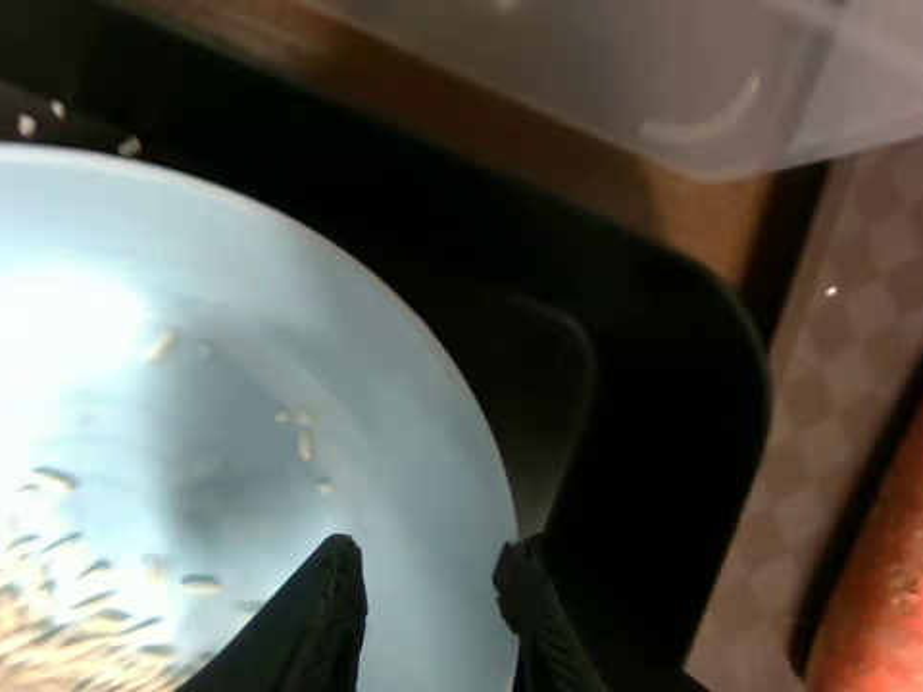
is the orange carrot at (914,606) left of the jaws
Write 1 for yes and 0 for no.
0
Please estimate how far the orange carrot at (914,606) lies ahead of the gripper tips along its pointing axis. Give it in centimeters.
About 2.3 centimeters
